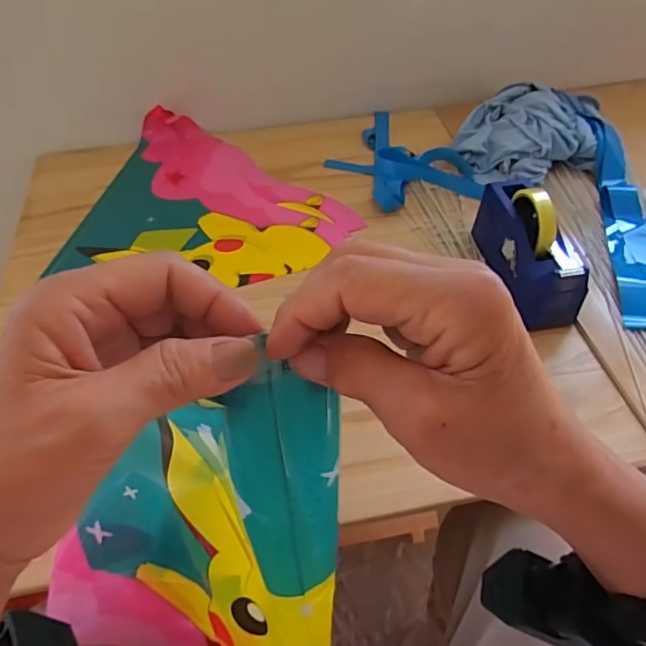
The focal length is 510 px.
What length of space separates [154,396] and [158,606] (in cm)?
39.1

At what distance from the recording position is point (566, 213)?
0.805 metres

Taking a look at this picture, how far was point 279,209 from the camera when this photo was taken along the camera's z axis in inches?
32.88

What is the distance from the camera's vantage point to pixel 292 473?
0.246 metres

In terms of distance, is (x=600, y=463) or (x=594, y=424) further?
(x=594, y=424)

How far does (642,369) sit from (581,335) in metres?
0.079

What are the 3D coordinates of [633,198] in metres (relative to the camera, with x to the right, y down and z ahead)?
(0.480, -0.192, 0.786)

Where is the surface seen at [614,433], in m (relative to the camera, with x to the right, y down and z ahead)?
(0.338, 0.129, 0.590)

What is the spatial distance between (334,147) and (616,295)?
0.541m

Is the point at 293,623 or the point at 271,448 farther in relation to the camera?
the point at 293,623

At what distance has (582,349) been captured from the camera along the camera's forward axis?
650 mm

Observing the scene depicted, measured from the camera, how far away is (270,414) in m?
0.225

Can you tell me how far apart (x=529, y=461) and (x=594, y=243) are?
690mm

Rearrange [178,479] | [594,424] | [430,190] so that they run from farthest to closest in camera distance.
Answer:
1. [430,190]
2. [594,424]
3. [178,479]

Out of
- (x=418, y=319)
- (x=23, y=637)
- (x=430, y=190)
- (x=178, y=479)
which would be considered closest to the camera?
(x=418, y=319)

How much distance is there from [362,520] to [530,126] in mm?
777

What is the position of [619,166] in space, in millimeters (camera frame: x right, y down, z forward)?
(491, -258, 841)

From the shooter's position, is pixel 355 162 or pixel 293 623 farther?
pixel 355 162

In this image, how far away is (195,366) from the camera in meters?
0.182

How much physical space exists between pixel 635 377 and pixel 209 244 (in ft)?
1.994

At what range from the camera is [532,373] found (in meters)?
0.172

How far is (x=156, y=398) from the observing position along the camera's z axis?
0.572 feet

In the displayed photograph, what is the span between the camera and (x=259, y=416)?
0.225 meters
